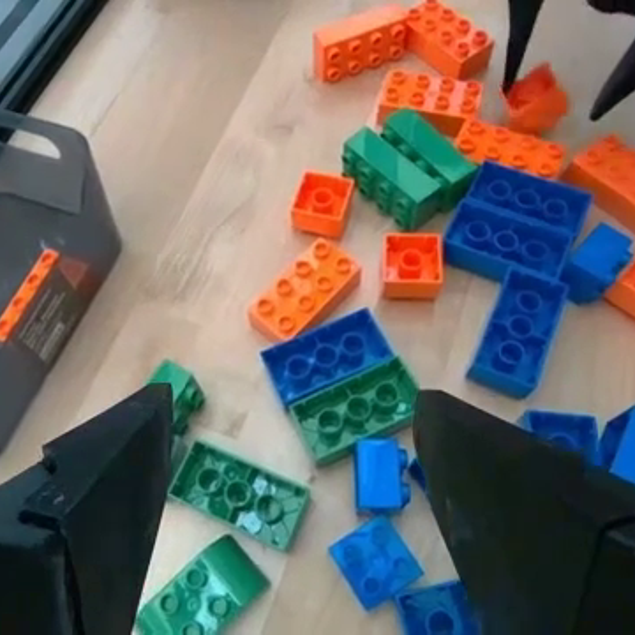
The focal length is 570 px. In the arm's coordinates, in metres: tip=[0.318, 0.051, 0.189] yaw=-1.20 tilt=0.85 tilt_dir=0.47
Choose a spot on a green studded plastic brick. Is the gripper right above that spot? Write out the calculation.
Green studded plastic brick: at (219, 484)
Going straight down, the gripper lands at: (314, 551)
Gap right in the image ≈ -0.046 m
Gap up in the image ≈ 0.031 m
Image right, in the arm's axes = (cos(yaw), sin(yaw)) = (cos(-1.20), sin(-1.20)) = (0.362, -0.932)
Image up, in the arm's axes = (-sin(yaw), cos(yaw)) = (0.932, 0.362)
Move = gap right × image right + gap up × image up = -0.046 × (0.362, -0.932) + 0.031 × (0.932, 0.362) = (0.012, 0.054) m
Target = tip + move = (0.318, 0.051) + (0.012, 0.054) = (0.330, 0.105) m
Length of the move = √(0.012² + 0.054²) = 0.055 m
Lined up (within 0.02 m)? 0.055 ≥ 0.02, so no
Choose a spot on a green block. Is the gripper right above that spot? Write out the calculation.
Green block: at (360, 408)
Going straight down, the gripper lands at: (314, 551)
Gap right in the image ≈ 0.029 m
Gap up in the image ≈ 0.069 m
Image right, in the arm's axes = (cos(yaw), sin(yaw)) = (cos(-1.20), sin(-1.20)) = (0.362, -0.932)
Image up, in the arm's axes = (-sin(yaw), cos(yaw)) = (0.932, 0.362)
Move = gap right × image right + gap up × image up = 0.029 × (0.362, -0.932) + 0.069 × (0.932, 0.362) = (0.075, -0.002) m
Target = tip + move = (0.318, 0.051) + (0.075, -0.002) = (0.393, 0.049) m
Length of the move = √(0.075² + (-0.002)²) = 0.075 m
Lined up (within 0.02 m)? 0.075 ≥ 0.02, so no
